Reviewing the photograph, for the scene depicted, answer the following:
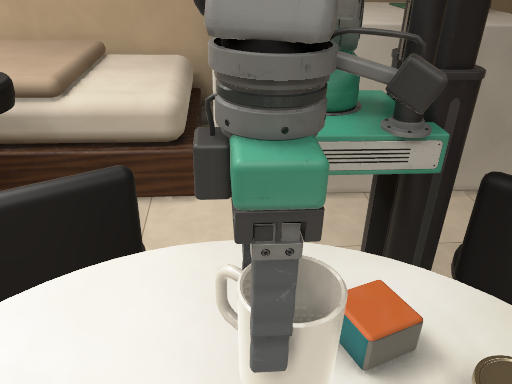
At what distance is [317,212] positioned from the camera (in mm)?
225

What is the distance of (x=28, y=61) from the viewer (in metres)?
2.428

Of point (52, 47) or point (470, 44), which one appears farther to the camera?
point (52, 47)

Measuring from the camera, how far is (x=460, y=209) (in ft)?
7.793

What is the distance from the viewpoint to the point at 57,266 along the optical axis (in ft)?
3.044

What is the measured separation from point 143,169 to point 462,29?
5.988ft

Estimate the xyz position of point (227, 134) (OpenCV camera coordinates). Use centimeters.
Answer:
(-1.6, -3.2, 24.5)

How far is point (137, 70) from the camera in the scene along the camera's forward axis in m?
2.679

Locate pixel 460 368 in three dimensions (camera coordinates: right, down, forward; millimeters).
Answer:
(260, 225, 558)

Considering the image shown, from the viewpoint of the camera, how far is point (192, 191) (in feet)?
7.904

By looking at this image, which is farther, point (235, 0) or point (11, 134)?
point (11, 134)

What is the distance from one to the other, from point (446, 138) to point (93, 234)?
73.3cm

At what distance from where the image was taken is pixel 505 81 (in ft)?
7.417

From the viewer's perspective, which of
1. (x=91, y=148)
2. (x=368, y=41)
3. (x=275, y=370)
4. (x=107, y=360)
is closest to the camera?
(x=275, y=370)

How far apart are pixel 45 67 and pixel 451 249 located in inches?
88.10

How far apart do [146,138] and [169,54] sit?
1210mm

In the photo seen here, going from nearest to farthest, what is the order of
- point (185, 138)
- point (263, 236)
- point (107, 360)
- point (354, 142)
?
point (263, 236) → point (107, 360) → point (354, 142) → point (185, 138)

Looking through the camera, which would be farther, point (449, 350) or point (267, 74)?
point (449, 350)

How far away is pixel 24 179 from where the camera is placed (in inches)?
90.22

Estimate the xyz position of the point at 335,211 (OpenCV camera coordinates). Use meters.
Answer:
(0.421, 0.103, 2.327)

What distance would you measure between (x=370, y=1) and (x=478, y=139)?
1410 mm

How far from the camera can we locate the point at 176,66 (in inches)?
110.86

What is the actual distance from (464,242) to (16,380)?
37.43 inches
